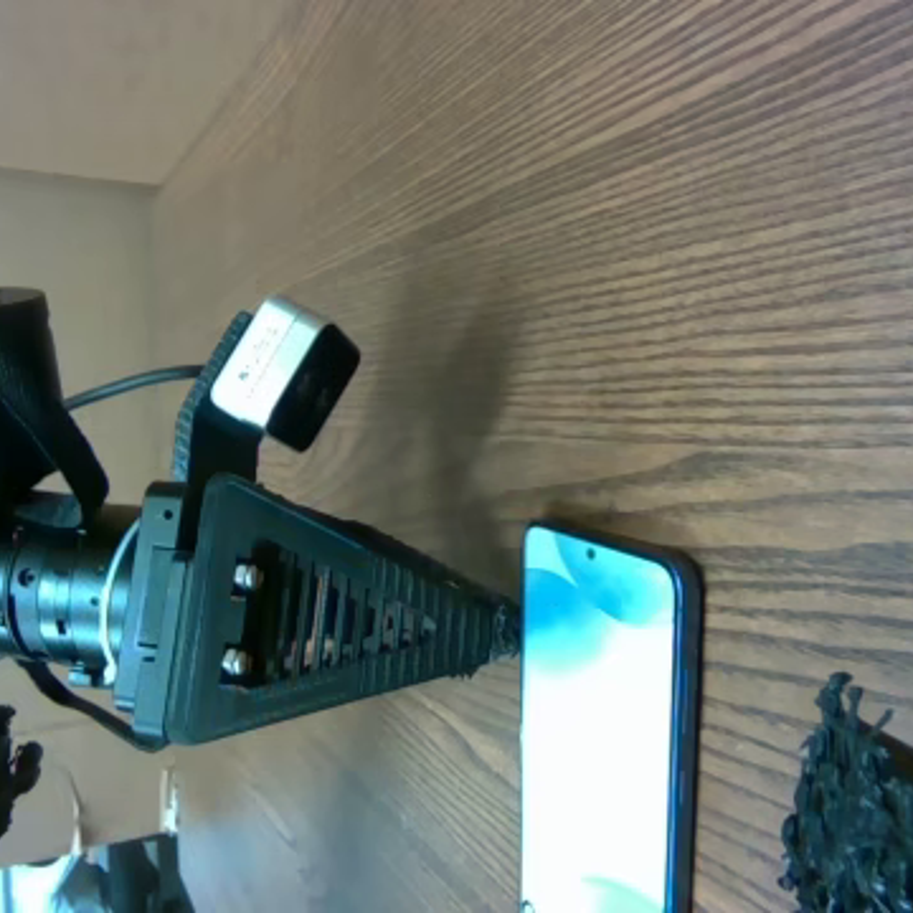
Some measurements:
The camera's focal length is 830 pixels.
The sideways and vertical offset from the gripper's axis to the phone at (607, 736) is 5.9 cm right and 11.1 cm down.
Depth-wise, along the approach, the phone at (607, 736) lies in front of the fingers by 12.0 cm.
